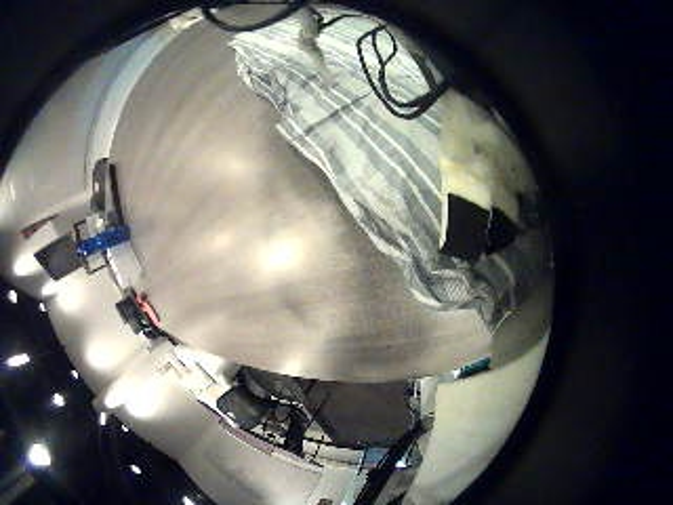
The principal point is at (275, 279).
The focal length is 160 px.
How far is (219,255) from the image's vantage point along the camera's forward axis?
0.909 ft

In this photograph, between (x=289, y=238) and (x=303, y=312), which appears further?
(x=303, y=312)

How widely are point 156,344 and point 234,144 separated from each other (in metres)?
5.162

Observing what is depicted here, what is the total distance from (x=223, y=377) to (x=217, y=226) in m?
1.362

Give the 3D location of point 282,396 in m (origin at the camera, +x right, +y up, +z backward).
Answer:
(0.079, -1.009, -1.165)

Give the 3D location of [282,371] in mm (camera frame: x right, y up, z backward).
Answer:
(22, -221, -347)

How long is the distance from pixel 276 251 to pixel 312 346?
176 millimetres

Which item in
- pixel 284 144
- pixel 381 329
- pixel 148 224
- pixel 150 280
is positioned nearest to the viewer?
pixel 284 144

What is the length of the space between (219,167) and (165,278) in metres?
0.416

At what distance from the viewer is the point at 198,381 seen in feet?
6.794

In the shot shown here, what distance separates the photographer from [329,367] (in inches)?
10.50

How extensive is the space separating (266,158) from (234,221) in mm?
102

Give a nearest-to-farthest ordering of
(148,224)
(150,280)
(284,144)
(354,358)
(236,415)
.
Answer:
(284,144) < (354,358) < (148,224) < (150,280) < (236,415)

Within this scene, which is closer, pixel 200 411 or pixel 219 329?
pixel 219 329

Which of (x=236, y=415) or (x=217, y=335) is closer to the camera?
(x=217, y=335)

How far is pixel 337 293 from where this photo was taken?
19.9 cm

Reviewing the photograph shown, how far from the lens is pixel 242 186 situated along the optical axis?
196 mm

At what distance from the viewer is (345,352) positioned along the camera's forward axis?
23.3cm

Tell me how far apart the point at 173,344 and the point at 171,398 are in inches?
58.46

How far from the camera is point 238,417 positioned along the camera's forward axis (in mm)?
1027

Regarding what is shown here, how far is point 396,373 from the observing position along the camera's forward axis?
0.199 m

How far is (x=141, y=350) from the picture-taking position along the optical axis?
339.0 cm

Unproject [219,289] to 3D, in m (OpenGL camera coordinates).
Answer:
(-0.114, -0.020, -0.322)
